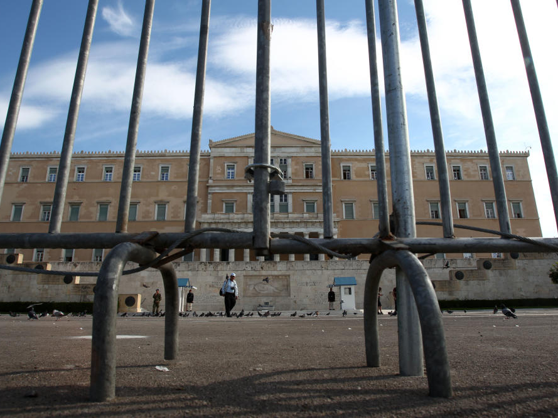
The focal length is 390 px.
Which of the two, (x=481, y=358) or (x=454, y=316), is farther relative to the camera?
(x=454, y=316)

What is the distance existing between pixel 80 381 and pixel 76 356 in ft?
4.75

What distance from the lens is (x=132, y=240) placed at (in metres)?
2.04

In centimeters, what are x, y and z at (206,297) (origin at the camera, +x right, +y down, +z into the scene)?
(-484, 592, 2590)

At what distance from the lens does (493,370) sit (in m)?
2.63

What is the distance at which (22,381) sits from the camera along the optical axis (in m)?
2.20

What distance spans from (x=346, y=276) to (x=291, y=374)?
24899 mm

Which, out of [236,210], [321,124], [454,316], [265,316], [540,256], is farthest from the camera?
[236,210]

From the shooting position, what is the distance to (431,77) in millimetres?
3060

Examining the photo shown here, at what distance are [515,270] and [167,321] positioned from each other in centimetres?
2860

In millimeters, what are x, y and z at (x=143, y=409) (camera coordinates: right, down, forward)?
(-556, 823, 1593)

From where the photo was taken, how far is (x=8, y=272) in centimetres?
2626

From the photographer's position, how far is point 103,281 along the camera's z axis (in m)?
1.66

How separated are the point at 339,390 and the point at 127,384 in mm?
1116

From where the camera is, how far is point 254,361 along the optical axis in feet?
10.2

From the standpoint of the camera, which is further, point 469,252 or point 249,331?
point 249,331

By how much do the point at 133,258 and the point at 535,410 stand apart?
191 centimetres

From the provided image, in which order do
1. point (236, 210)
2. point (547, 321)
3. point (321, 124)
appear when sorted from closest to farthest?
point (321, 124) → point (547, 321) → point (236, 210)

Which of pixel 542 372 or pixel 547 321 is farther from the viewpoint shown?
pixel 547 321

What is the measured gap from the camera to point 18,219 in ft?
143

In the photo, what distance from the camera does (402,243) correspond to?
2.08 metres

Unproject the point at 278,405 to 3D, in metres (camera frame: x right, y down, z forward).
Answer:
(0.00, 0.85, 1.70)

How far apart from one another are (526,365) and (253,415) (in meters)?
2.36
